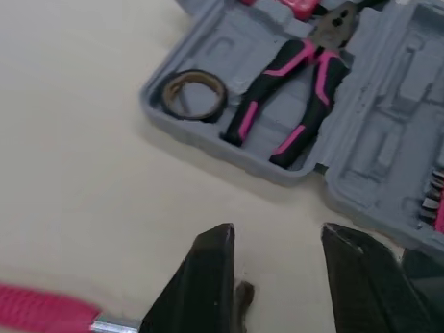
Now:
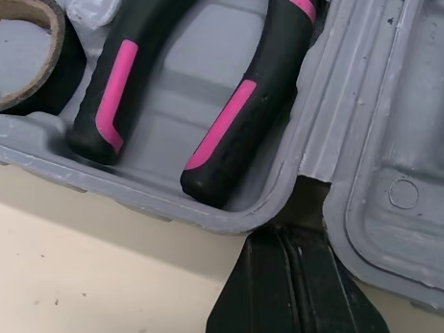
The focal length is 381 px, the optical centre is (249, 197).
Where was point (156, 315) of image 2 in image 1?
[153, 148]
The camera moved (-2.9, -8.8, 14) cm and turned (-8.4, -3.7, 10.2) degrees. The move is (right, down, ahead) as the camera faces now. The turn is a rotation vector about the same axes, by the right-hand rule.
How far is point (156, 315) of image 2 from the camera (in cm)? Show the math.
In image 1: (153, 148)
Lens distortion: small
Without the rotation = (153, 148) rotated by (8.4, 3.7, -10.2) degrees = (164, 107)
Parallax in y = 107 − 315 = -208 px
Pixels from centre = 107 − 197 = -90 px
Depth = (focal length × move down − pixels from centre × move ahead) / parallax = (381 × (-8.8) − (-90) × 14) / (-208) = (-3352.8 − (-1260)) / (-208) = -2092.8 / (-208) = 10.1 cm
